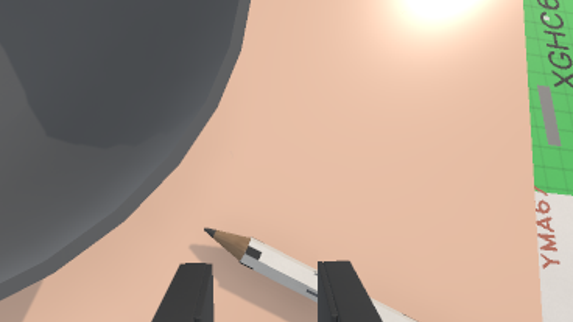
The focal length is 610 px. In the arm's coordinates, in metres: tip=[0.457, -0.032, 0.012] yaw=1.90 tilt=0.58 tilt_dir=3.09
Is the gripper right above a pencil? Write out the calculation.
Pencil: at (305, 287)
Where the gripper would land: (234, 320)
Error right in the image: about 0.020 m
Error up in the image: about 0.008 m
Image right, in the arm's axes = (cos(yaw), sin(yaw)) = (cos(1.90), sin(1.90)) = (-0.323, 0.946)
Image up, in the arm's axes = (-sin(yaw), cos(yaw)) = (-0.946, -0.323)
Move = error right * image right + error up * image up = 0.020 * (-0.323, 0.946) + 0.008 * (-0.946, -0.323) = (-0.014, 0.016) m
New position = tip + move = (0.457, -0.032) + (-0.014, 0.016) = (0.443, -0.016) m
Length of the move = sqrt((-0.014)^2 + 0.016^2) = 0.021 m
Lined up (within 0.02 m)? 0.021 >= 0.02, so no
